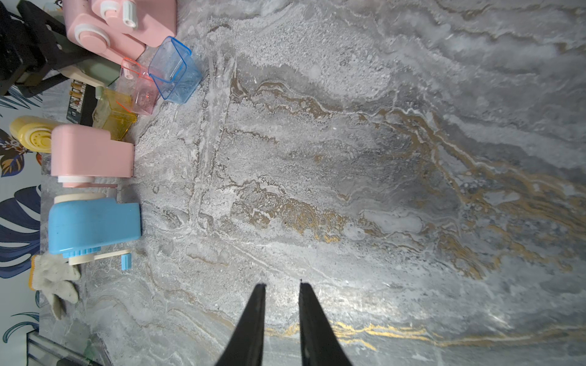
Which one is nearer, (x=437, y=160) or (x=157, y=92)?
(x=437, y=160)

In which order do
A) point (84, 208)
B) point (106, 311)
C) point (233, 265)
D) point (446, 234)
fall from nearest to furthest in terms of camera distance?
1. point (446, 234)
2. point (233, 265)
3. point (84, 208)
4. point (106, 311)

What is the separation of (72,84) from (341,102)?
0.502m

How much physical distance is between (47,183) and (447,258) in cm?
75.3

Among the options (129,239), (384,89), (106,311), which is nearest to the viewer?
(384,89)

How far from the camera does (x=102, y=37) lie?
0.274m

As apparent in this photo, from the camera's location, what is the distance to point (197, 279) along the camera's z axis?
0.245 m

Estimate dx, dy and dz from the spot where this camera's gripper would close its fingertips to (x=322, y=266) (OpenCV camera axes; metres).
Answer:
(0.033, 0.020, 0.082)

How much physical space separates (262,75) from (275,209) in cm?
13.2

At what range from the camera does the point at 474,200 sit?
134 millimetres

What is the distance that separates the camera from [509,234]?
126mm

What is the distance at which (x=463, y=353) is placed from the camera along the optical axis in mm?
133

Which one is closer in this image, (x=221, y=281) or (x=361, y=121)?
(x=361, y=121)

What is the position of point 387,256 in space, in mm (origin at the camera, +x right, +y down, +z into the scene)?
(79, 55, 156)

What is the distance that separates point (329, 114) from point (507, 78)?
11.4 centimetres

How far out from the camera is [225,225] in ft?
0.753

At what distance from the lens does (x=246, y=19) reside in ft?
0.758

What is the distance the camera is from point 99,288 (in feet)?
1.142

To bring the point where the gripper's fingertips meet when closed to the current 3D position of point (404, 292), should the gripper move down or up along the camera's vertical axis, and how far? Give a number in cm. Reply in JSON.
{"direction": "down", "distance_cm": 2.6}

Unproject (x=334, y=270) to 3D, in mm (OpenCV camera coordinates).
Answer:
(42, 72, 173)

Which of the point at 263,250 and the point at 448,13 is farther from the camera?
the point at 263,250

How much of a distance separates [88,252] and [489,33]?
429 millimetres

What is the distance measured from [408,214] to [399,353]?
94mm

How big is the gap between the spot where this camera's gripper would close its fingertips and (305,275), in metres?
0.096

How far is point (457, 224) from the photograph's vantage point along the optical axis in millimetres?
138

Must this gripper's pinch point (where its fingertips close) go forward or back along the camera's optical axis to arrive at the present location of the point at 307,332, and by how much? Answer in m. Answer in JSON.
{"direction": "back", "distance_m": 0.025}

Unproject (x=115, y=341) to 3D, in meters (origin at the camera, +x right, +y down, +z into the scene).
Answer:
(-0.261, 0.235, 0.317)
